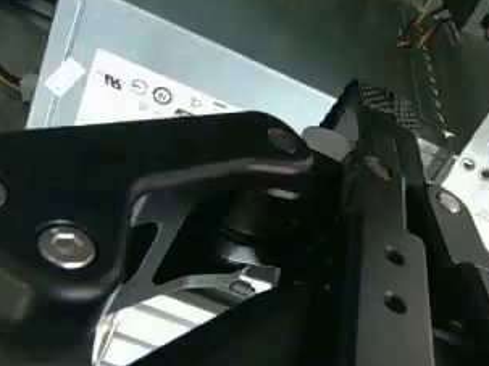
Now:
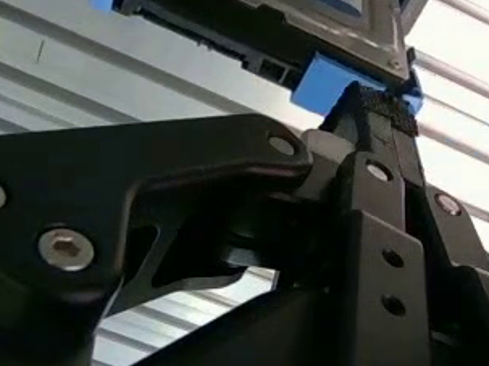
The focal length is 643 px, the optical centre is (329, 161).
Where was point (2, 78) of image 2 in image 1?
hidden
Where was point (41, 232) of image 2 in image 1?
on the gripper
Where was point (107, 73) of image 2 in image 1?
hidden
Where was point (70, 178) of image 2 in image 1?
on the gripper
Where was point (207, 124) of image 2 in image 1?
on the gripper
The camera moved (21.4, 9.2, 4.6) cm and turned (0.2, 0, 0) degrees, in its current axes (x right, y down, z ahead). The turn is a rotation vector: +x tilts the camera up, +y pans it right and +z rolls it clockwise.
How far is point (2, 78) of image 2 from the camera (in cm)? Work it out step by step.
In image 1: hidden, so can't triangulate
Depth by eye ≈ 39.8 cm
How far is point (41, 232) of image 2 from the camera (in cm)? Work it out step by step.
In image 1: it moves with the camera, so can't triangulate
Depth by eye ≈ 7.3 cm
